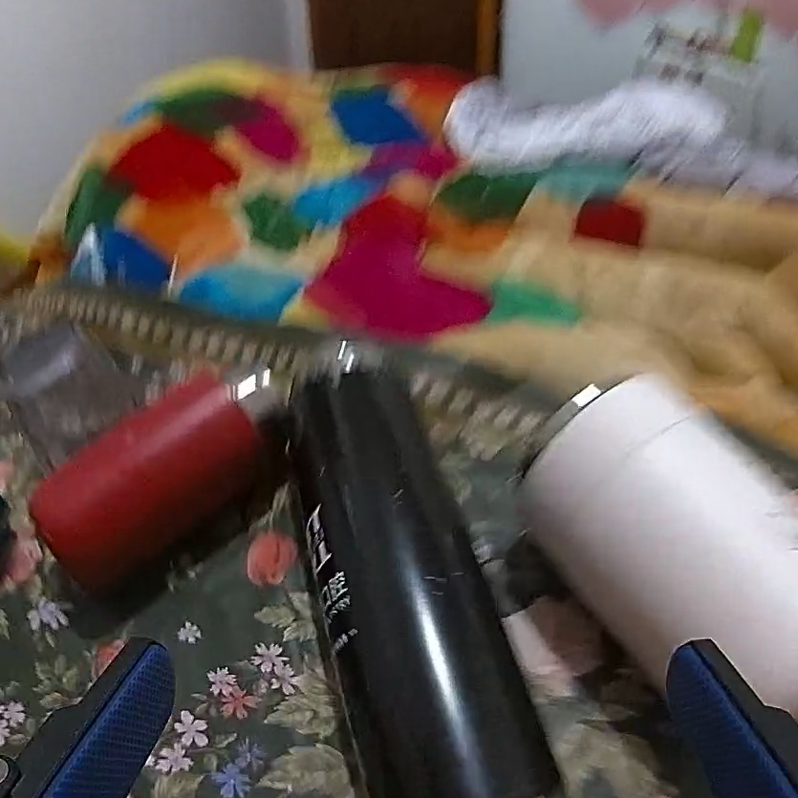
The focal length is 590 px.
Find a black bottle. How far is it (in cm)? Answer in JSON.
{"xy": [448, 741], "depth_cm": 15.7}
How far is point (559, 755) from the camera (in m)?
0.204
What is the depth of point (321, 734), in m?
0.214
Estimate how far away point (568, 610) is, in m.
0.241
